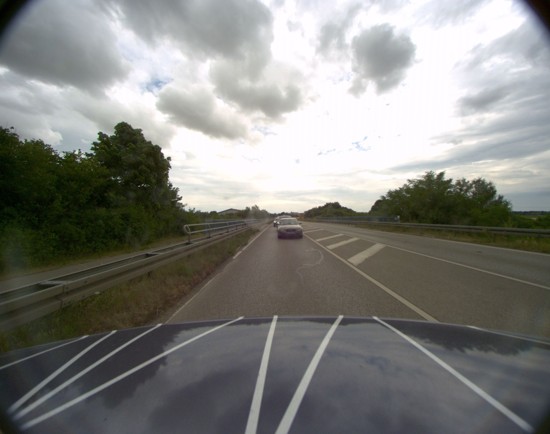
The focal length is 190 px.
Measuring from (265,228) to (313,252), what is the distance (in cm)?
1966

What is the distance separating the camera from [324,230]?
20.7m

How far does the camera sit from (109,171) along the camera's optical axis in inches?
423

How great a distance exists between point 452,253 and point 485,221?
9870 mm

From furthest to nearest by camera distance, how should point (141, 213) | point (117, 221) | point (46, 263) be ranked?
point (141, 213), point (117, 221), point (46, 263)

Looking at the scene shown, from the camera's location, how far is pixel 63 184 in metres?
8.16

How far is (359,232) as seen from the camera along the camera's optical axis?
18048 mm

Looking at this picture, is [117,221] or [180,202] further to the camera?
[180,202]

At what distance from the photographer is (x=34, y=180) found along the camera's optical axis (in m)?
7.04

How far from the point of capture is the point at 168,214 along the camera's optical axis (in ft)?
47.0

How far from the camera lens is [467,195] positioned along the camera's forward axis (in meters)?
14.4

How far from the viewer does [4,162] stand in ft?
21.6

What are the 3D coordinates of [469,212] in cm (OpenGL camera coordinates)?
(1280, 42, -1280)

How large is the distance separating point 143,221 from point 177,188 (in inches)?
195

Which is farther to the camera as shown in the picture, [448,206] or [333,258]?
[448,206]

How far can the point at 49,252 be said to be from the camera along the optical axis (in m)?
7.26

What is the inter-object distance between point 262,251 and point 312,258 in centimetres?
266

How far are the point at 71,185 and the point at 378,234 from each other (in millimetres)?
18461

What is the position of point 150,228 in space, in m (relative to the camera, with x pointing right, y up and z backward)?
(-7.21, -0.52, -11.09)

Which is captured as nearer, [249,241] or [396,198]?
[249,241]

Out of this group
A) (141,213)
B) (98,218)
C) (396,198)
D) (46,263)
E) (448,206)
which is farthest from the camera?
(396,198)

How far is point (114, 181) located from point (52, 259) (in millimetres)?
6719

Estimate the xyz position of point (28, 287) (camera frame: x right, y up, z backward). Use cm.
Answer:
(-662, -181, -517)
